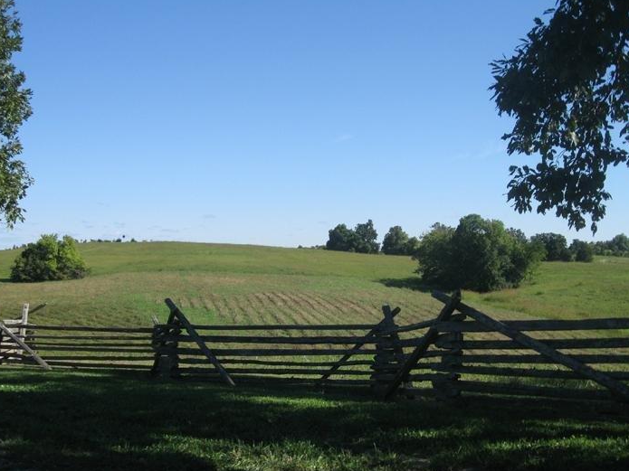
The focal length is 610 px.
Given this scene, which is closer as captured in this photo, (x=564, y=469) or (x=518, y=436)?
(x=564, y=469)

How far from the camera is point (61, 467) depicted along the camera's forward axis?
5.47 m

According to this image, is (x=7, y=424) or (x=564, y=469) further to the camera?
(x=7, y=424)

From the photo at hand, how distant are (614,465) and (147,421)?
498 cm

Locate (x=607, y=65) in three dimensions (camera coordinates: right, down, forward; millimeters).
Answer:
(3820, -2216, 7904)

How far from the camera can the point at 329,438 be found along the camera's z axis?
638 centimetres

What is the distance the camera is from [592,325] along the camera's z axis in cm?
694

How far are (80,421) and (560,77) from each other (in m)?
7.05

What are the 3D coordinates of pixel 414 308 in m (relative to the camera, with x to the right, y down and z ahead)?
(6.37, 4.65, 38.48)

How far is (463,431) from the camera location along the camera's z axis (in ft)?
20.9

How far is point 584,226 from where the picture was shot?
9.32 m

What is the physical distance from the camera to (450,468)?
531 centimetres

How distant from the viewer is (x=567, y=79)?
746 cm

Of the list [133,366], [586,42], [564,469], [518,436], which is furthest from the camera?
[133,366]

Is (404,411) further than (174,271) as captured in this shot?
No

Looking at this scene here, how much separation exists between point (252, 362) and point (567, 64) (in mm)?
8849

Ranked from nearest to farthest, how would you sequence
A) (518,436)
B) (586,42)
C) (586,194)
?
(518,436)
(586,42)
(586,194)

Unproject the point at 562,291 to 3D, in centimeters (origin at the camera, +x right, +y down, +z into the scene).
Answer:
(2279, 516, 5581)

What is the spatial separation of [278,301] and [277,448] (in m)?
33.6

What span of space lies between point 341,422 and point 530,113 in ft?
16.2

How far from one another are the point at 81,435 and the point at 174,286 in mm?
40168

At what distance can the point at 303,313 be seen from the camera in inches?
1376

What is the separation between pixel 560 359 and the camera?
6.70 meters
